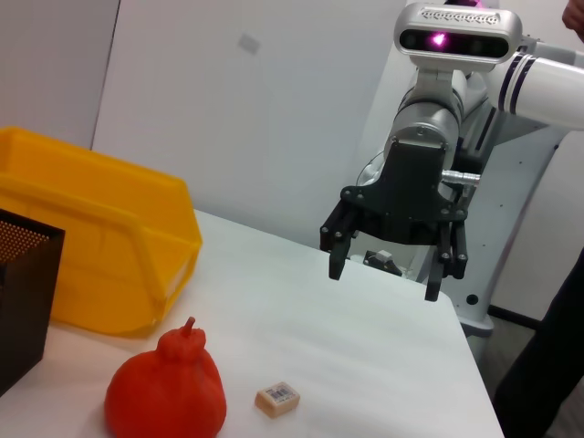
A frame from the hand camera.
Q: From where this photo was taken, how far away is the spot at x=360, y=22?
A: 31.8 inches
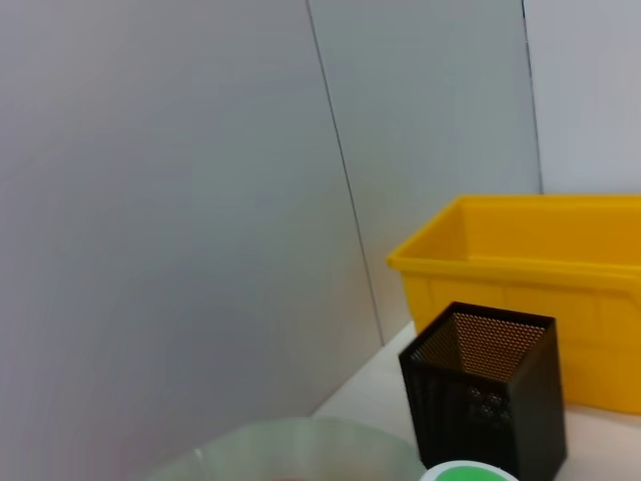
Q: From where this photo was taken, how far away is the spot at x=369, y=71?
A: 21.5 inches
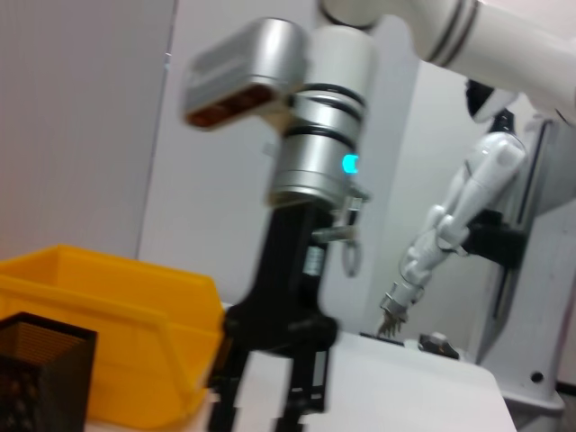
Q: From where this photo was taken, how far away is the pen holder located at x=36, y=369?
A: 14.5 inches
